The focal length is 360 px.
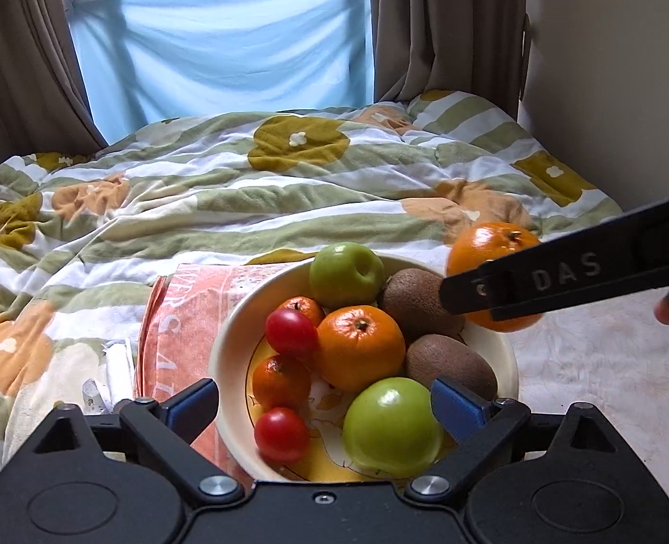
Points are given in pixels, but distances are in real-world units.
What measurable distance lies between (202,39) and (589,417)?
1.50 m

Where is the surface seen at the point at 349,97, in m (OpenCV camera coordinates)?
(0.065, -0.729, 1.375)

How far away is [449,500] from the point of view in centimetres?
5.7

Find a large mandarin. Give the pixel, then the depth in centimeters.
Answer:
[360, 348], 20.5 centimeters

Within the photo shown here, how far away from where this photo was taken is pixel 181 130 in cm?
100.7

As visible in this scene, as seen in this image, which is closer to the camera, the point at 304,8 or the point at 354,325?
the point at 354,325

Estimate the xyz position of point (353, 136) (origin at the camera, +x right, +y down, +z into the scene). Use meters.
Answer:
(0.048, -0.336, 0.845)

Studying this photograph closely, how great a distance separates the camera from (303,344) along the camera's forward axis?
0.21 m

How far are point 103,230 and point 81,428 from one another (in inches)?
30.58

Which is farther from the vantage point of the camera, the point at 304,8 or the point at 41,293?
the point at 304,8

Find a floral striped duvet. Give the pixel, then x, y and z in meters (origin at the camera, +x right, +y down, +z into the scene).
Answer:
(233, 197), at (-0.212, -0.160, 0.729)

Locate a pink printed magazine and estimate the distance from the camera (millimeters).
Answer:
[181, 322], 280 millimeters

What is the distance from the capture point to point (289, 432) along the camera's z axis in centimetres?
18.6

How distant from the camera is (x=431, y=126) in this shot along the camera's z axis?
3.500 feet

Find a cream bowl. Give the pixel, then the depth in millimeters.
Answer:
(227, 348), 229 millimeters

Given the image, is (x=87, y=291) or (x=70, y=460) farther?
(x=87, y=291)

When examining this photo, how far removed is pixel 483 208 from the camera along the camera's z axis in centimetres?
70.0

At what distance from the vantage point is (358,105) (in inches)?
55.15

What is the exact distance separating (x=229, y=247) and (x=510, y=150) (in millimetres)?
835

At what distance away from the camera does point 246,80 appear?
1.25 meters

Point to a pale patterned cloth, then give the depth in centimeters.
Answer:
[595,366], 23.7 centimeters

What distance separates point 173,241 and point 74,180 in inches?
20.68
